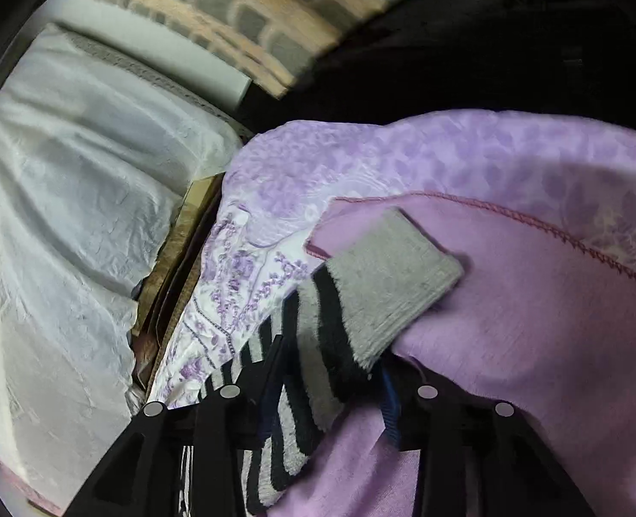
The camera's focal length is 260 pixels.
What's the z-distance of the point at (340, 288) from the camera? 0.121 m or so.
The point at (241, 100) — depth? Maybe 0.530 m.
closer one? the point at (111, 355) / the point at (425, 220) the point at (425, 220)
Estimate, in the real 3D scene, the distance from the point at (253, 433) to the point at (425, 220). Around 0.098 m, point to point.
